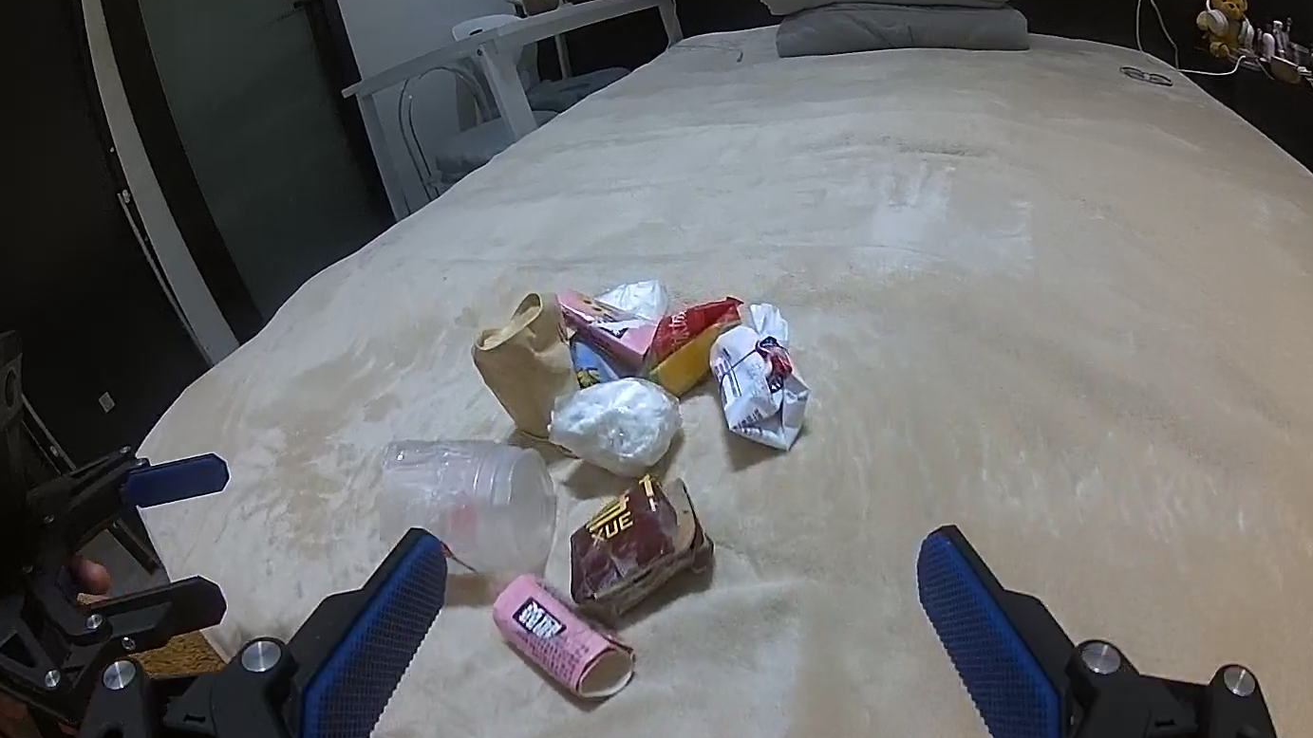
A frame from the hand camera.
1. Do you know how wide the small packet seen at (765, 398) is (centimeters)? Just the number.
3.7
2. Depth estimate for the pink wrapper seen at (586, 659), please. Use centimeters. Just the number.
20.6
